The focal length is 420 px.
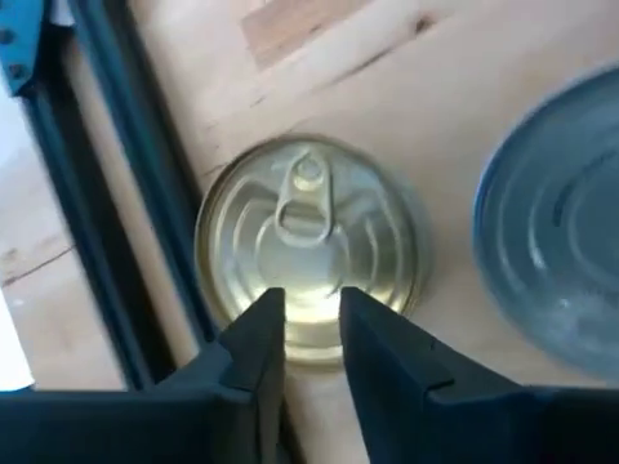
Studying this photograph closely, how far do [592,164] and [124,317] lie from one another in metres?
0.197

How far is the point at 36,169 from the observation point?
0.783 ft

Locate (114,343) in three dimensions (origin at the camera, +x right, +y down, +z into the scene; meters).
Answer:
(-0.100, 0.057, 0.206)

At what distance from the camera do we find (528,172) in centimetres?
12.0

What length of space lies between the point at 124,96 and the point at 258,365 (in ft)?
0.553

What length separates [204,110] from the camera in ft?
0.625

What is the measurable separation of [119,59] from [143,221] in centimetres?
7.7

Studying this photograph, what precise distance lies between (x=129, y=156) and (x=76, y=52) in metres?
0.070

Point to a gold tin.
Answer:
(307, 245)

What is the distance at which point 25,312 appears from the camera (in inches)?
10.34

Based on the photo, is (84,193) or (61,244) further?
(61,244)

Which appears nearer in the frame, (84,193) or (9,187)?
(84,193)

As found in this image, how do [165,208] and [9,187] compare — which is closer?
[165,208]

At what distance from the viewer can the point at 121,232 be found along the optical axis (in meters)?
0.212

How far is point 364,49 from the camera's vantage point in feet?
0.529

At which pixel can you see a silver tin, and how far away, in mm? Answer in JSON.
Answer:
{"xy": [599, 258], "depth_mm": 113}

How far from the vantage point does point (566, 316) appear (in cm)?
12.1

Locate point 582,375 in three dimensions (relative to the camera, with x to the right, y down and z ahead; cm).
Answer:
(9.2, 4.9, 14.7)

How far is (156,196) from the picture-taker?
18.8cm
